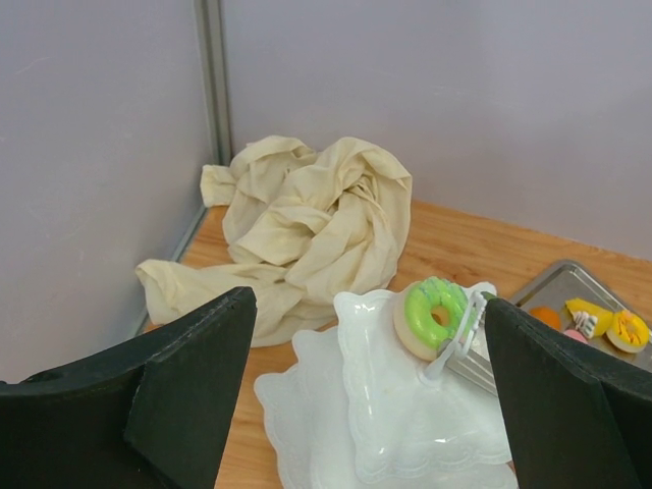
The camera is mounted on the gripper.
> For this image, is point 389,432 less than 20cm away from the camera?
No.
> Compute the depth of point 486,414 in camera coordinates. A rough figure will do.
About 32cm.
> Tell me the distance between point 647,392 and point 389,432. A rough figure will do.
About 27cm.
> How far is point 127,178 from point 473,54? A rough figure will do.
About 48cm.
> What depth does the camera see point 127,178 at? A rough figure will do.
About 56cm.
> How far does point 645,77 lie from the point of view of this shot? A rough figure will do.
About 54cm.
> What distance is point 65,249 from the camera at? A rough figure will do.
About 48cm.
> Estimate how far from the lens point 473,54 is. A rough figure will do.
About 58cm.
